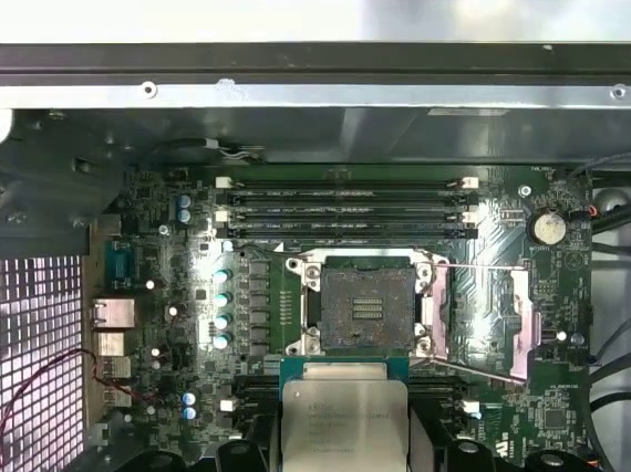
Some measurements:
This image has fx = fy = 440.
(1) Need to know the nearer one: the spot at pixel column 607, row 348 or the spot at pixel column 468, row 62.
Solution: the spot at pixel column 468, row 62
(2) distance from camera to the spot at pixel column 344, row 234?
Solution: 27.9 cm
(3) What margin of depth does the spot at pixel column 550, row 286 have over the spot at pixel column 37, row 63?
Solution: 14.7 cm
(4) The spot at pixel column 607, row 348 is how far from the spot at pixel column 344, row 234?
Solution: 19.4 cm
(5) So how far away from us is the spot at pixel column 266, row 48 in this picture?
Solution: 12.9 cm
(6) how far away is the spot at pixel column 190, row 44 from the camera in this shot
Solution: 13.0 cm
